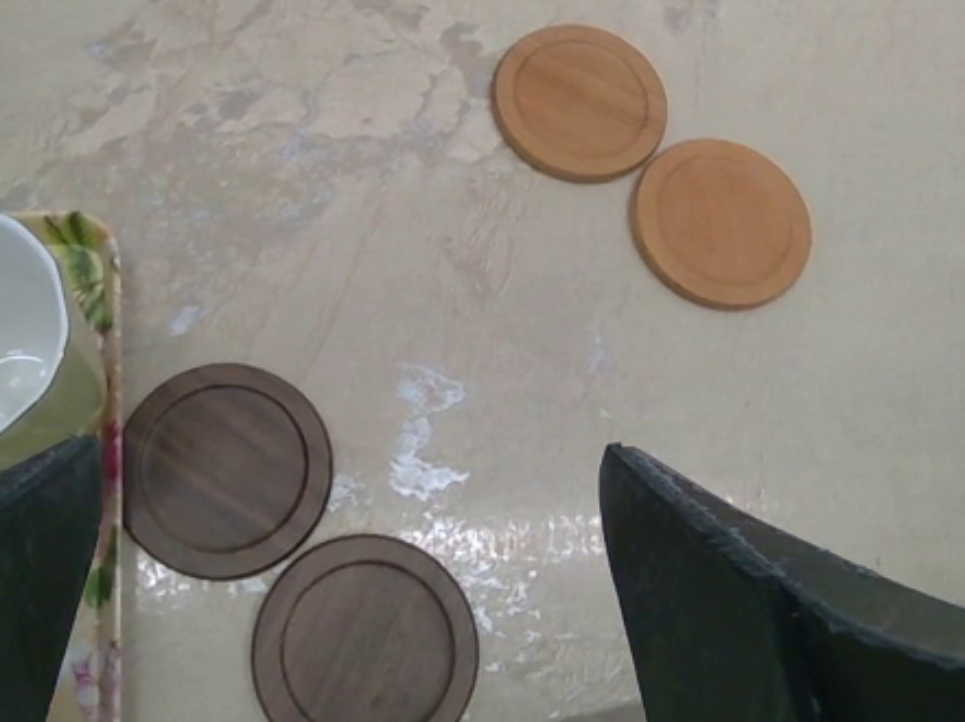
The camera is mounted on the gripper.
The width of the dark coaster at 230,458 is 3.3 inches.
From the camera's viewpoint, the farther of the dark coaster at 230,458 and the tan coaster at 721,222 is the tan coaster.
